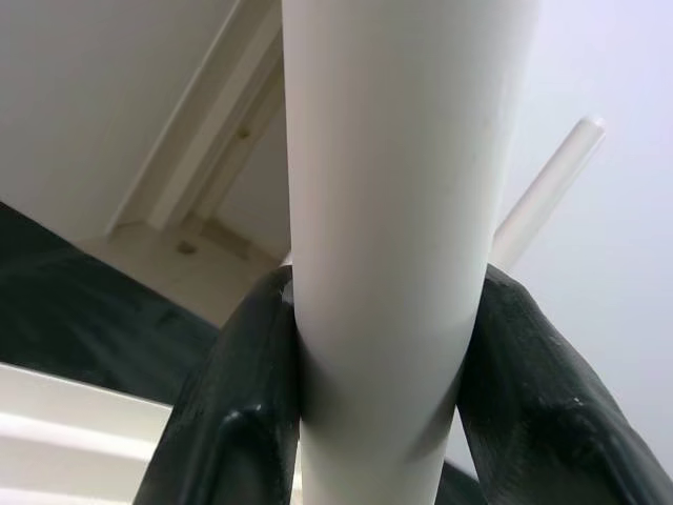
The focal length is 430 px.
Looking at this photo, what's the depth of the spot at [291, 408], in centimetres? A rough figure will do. Roughly 7 centimetres from the viewpoint.
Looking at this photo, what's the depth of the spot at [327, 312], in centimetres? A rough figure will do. Roughly 6 centimetres from the viewpoint.
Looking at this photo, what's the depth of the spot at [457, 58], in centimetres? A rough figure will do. Roughly 5 centimetres from the viewpoint.
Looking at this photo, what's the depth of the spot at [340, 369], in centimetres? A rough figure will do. Roughly 7 centimetres from the viewpoint.
